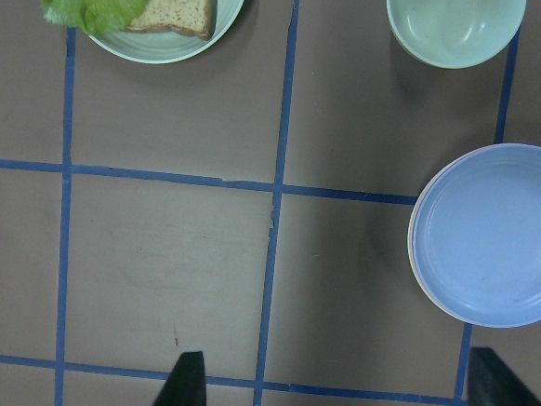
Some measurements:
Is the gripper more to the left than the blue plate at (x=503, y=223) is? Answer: Yes
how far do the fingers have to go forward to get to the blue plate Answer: 33.6 cm
